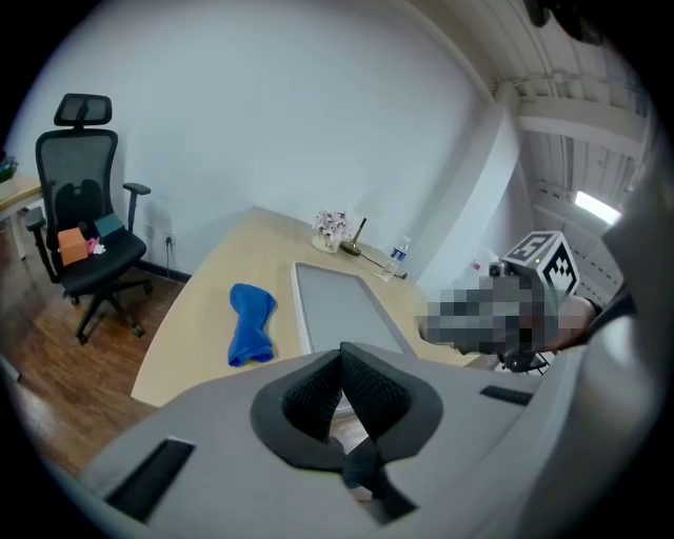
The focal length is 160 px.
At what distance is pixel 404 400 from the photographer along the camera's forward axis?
5.1 centimetres

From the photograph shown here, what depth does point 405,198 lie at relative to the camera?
3.714ft

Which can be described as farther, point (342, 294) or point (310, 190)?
point (310, 190)

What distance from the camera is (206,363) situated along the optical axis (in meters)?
0.162

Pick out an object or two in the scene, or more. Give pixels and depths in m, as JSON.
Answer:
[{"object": "cloth", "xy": [252, 322], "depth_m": 0.221}, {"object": "tray", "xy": [339, 304], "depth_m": 0.405}]

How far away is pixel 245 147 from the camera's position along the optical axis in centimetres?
70.4

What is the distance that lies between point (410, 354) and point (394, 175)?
44.79 inches

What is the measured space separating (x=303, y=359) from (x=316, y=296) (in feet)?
0.999

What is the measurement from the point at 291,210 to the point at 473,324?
103.2cm

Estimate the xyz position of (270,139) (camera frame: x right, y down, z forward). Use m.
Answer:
(-0.392, -0.739, 0.721)

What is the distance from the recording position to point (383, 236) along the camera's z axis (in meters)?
1.251

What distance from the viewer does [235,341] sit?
186mm

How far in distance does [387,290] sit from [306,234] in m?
0.498

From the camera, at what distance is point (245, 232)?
1.765ft

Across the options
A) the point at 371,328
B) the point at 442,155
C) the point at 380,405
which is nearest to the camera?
the point at 380,405

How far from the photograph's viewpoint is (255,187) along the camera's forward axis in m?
0.831

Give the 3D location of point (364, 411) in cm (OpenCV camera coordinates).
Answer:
(1.6, 8.6, 7.5)

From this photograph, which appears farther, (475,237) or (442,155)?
(475,237)
